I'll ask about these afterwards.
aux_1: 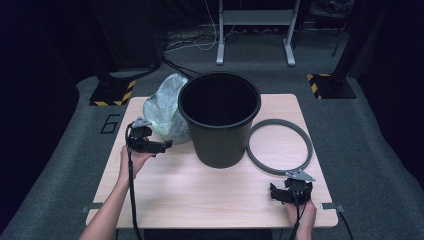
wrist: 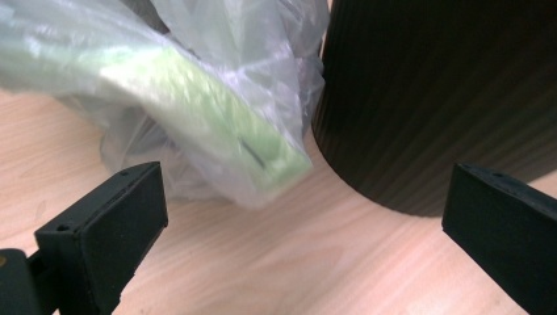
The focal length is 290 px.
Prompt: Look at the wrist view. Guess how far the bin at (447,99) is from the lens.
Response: 13.8 cm

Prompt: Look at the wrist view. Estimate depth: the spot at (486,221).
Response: 7.2 cm

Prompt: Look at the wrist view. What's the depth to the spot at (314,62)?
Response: 19.8 cm

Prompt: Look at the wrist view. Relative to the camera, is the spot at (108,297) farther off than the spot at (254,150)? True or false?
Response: False

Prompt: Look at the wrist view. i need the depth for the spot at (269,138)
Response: 13.5 cm

